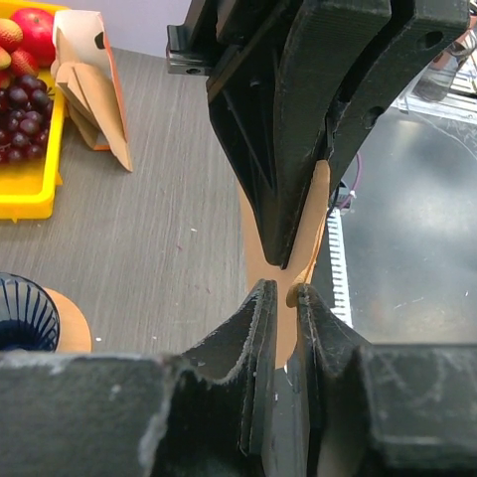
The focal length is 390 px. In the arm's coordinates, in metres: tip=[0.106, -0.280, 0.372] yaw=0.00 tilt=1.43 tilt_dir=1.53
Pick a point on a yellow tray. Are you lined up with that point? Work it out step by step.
Yellow tray: pixel (11, 201)
Where the gripper would land, going straight down: (213, 413)
Error right in the image ≈ -0.252 m
Error up in the image ≈ 0.206 m
Image right, in the arm's axes = (cos(yaw), sin(yaw)) = (cos(0.00), sin(0.00)) = (1.000, 0.000)
Image up, in the arm's axes = (-sin(yaw), cos(yaw)) = (0.000, 1.000)
Move = error right × image right + error up × image up = -0.252 × (1.000, 0.000) + 0.206 × (0.000, 1.000) = (-0.252, 0.206) m
Goal = tip + move = (0.106, -0.280) + (-0.252, 0.206) = (-0.146, -0.074) m
Length of the move = √((-0.252)² + 0.206²) = 0.325 m
Lined up (within 0.02 m)? 0.325 ≥ 0.02, so no
